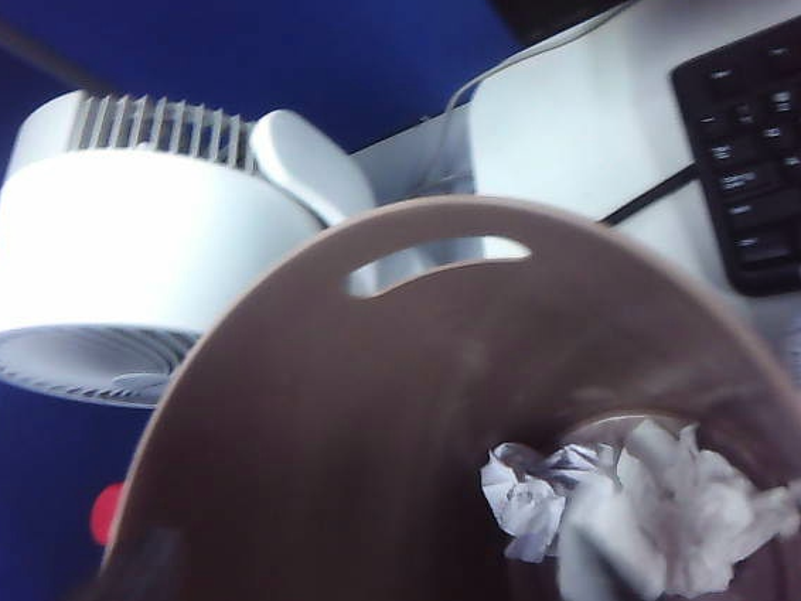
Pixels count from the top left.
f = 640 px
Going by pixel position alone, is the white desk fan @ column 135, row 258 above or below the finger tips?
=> above
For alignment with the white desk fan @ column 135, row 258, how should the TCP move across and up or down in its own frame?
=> left 13.8 centimetres, down 6.8 centimetres
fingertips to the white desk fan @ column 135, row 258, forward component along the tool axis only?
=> 21.6 centimetres
